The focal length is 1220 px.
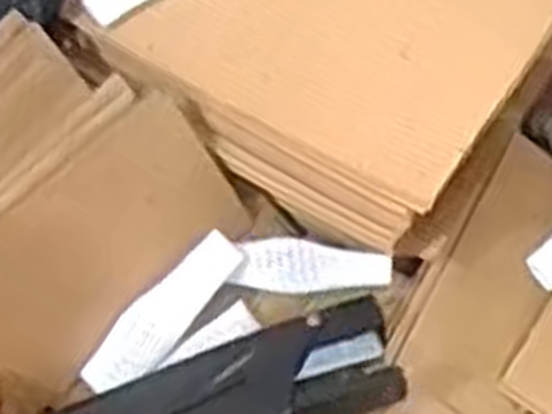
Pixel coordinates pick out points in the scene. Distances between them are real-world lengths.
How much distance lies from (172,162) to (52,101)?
60 mm

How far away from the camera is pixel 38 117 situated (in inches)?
21.94

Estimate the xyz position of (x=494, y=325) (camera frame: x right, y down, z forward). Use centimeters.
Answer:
(10.5, 5.7, 58.8)

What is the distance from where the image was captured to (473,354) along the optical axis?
0.581m

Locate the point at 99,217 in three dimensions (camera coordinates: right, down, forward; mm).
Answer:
(-79, 4, 559)

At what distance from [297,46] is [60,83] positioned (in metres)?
0.113

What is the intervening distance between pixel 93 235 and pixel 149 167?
0.130ft

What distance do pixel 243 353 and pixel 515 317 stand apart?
13.8cm

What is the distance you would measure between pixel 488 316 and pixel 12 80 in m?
0.249

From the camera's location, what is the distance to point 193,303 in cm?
56.8

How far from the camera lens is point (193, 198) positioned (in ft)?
1.872

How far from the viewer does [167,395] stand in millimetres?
540

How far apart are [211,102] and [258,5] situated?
0.173ft

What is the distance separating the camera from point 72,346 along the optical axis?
1.885 feet

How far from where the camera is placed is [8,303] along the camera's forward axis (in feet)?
1.813

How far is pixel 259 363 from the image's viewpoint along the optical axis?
538 millimetres

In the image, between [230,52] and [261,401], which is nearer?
[261,401]

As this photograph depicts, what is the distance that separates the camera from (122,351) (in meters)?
0.564

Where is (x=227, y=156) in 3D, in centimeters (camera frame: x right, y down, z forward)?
(-2.3, -2.4, 58.6)
